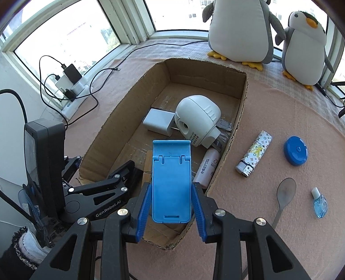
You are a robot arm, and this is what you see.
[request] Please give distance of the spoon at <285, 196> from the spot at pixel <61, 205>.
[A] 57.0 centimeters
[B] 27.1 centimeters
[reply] B
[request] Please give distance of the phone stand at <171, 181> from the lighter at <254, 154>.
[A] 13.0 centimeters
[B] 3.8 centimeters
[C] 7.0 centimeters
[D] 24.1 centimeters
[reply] A
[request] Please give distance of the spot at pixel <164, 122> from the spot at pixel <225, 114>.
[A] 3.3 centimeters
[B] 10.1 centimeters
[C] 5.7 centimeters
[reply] B
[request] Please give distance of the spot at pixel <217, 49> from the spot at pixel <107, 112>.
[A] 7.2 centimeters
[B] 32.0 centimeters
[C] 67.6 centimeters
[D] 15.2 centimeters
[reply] B
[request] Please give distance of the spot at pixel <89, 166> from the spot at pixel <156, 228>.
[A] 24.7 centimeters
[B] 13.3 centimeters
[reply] B
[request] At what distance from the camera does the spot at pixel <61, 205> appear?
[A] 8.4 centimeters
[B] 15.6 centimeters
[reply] A
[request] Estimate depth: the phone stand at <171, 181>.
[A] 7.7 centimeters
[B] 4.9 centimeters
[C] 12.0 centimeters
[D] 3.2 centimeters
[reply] C
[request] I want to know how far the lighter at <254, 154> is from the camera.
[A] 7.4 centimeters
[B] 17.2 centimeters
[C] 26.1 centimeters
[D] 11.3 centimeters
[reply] B
